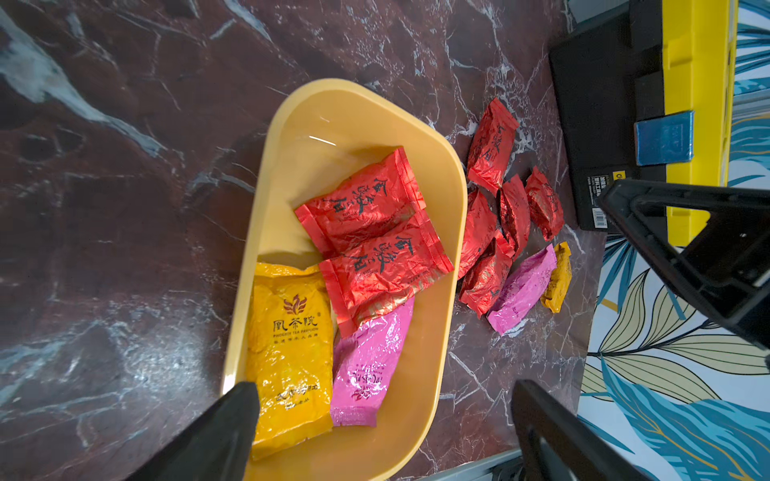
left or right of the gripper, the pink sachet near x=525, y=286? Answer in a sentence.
Compared with the jaws, the pink sachet near x=525, y=286 is off to the right.
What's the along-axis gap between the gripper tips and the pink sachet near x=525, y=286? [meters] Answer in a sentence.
The pink sachet near x=525, y=286 lies ahead of the gripper tips, along the gripper axis, by 0.240 meters.
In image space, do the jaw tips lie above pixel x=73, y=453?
Yes.
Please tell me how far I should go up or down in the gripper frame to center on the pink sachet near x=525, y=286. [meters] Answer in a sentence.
The up/down move of the end effector in its own frame that lines it up with the pink sachet near x=525, y=286 is 0.132 meters down.
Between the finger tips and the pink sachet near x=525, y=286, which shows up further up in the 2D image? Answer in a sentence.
The pink sachet near x=525, y=286 is further up in the 2D image.
